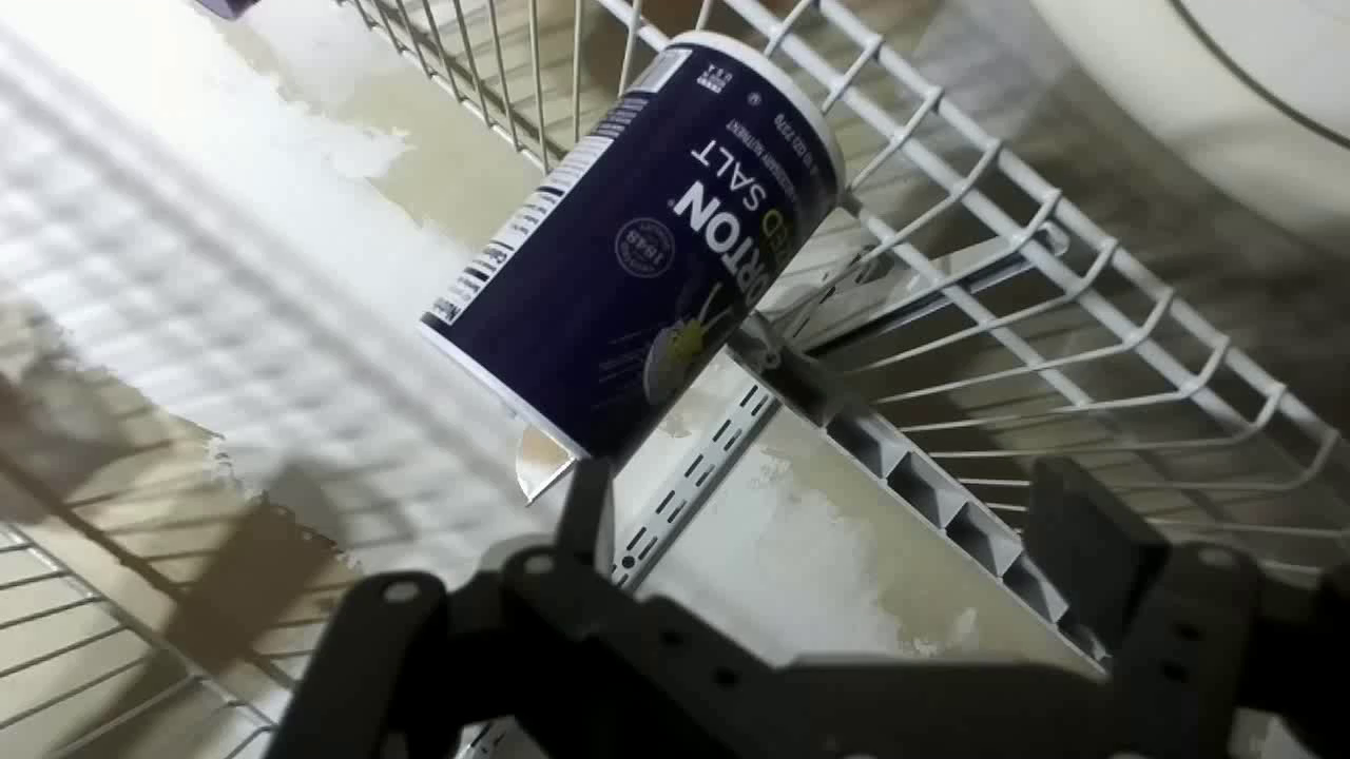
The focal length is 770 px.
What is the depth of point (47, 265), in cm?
50.7
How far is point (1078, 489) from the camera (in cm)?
14.0
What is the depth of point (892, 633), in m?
0.56
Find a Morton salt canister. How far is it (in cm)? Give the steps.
Pixel: (587, 314)
Edges: (509, 405), (788, 77)
Apparent span = √((788 - 509)² + (405 - 77)²) = 431 px
True span ≈ 13.6 cm
Distance from the camera = focal length × true span / apparent span = 770 × 13.6 / 431 = 24.3 cm
